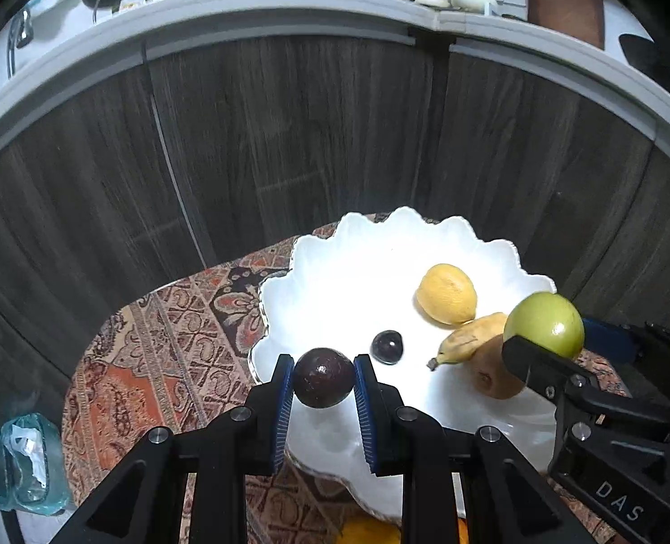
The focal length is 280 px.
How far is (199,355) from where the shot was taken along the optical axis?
23.5 centimetres

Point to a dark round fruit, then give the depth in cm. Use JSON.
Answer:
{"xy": [323, 377], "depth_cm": 10.3}

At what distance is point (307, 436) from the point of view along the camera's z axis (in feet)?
0.49

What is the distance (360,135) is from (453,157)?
174 mm

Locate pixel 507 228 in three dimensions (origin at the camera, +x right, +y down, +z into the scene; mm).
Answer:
(288, -77, 394)

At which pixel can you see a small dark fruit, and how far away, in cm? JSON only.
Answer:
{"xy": [387, 346], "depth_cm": 22.3}

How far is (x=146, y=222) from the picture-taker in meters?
0.31

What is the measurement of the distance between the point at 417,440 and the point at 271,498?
0.17 metres

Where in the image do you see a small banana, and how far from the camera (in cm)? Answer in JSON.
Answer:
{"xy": [470, 337], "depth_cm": 22.1}

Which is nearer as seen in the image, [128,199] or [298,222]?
[128,199]

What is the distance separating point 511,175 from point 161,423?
0.54 meters

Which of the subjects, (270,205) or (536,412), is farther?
(270,205)

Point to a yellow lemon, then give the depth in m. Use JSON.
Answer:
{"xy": [447, 293], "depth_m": 0.231}

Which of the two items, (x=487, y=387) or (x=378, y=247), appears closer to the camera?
(x=487, y=387)

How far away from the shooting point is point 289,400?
0.10m

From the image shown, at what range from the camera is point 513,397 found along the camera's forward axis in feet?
0.64

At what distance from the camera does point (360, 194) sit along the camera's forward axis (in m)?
0.50

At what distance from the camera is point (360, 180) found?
477 mm

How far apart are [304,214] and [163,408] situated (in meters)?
0.36

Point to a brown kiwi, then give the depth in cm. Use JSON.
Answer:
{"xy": [493, 375], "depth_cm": 18.2}

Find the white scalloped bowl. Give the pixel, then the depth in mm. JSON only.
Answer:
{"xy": [358, 265], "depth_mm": 281}

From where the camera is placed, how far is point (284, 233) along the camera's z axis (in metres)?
0.46

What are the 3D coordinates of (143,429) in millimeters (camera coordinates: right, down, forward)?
(-171, 139, 173)
